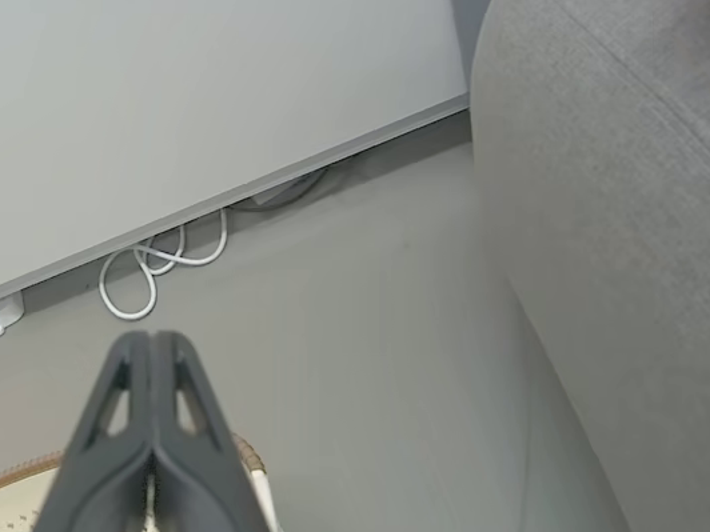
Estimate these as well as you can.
depth of the spot at pixel (59, 227) (cm): 77
sensor-to-spot at pixel (210, 295) distance (cm): 80
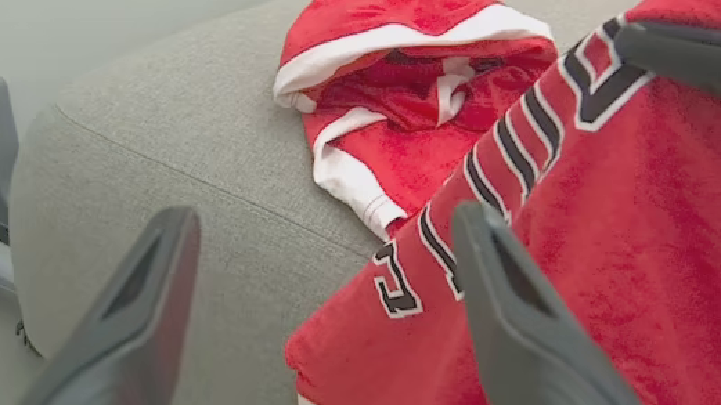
depth of the spot at pixel (444, 79) (cm): 43
sensor-to-spot at pixel (21, 11) distance (cm): 72
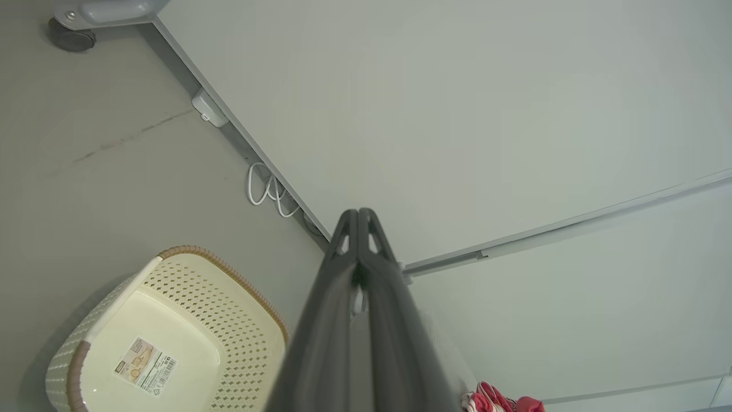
depth of the spot at pixel (452, 336) (cm): 116
sensor-to-spot at pixel (261, 212) distance (cm): 78
